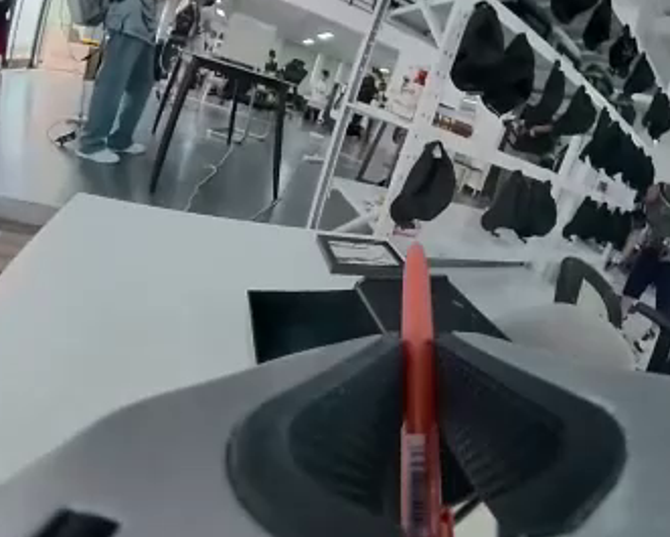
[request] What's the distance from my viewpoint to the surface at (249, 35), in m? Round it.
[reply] 1.34
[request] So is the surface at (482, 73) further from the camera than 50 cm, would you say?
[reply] yes
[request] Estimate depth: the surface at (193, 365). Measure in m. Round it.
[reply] 0.30
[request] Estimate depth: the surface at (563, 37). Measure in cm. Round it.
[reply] 82
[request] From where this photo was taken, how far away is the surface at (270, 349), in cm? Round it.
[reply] 34
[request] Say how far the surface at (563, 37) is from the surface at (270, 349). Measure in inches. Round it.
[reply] 61
